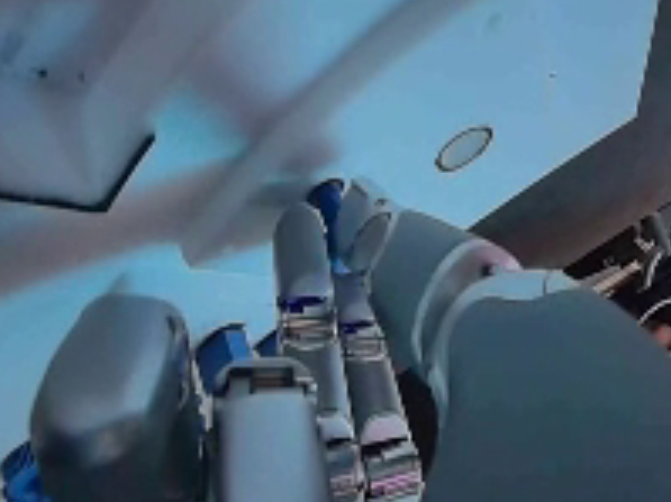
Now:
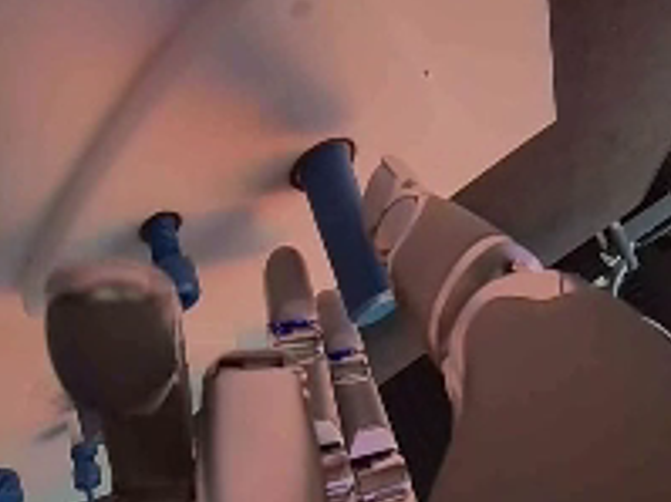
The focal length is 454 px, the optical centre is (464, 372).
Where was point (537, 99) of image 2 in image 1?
[628, 100]
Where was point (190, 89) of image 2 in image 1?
[388, 73]
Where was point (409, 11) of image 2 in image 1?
[555, 25]
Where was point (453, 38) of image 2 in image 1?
[579, 48]
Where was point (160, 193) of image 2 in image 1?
[341, 160]
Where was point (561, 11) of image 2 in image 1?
[660, 28]
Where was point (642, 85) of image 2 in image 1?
out of view
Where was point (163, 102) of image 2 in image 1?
[363, 81]
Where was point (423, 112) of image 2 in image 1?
[540, 107]
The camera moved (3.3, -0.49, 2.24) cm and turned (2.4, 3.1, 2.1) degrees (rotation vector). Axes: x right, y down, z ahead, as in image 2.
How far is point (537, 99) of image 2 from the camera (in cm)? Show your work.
Match in image 1: (628, 100)
Lens distortion: too large to triangulate
Depth by eye ~ 19.3 cm
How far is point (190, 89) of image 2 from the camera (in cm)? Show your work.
Match in image 1: (388, 73)
Lens distortion: too large to triangulate
Depth by eye ~ 8.1 cm
